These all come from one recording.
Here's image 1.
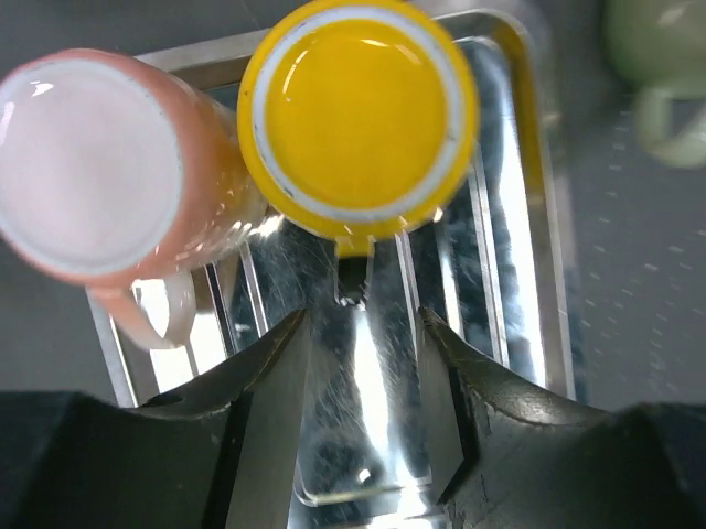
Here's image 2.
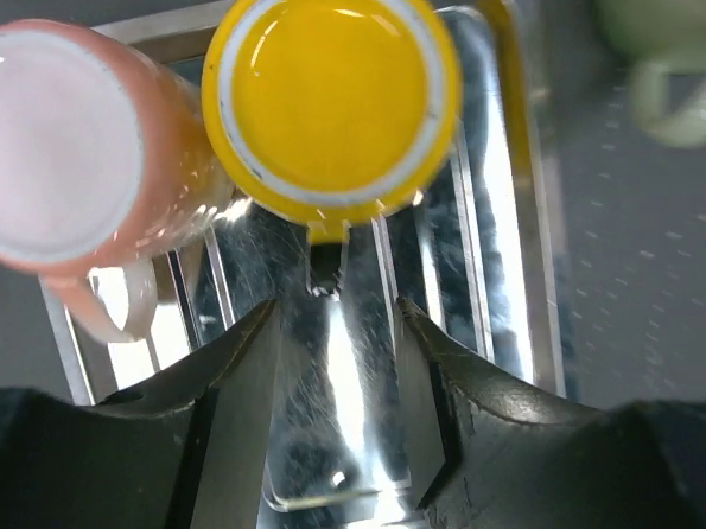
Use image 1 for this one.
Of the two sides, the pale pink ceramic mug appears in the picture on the left.
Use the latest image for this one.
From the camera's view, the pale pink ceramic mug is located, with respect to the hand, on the left.
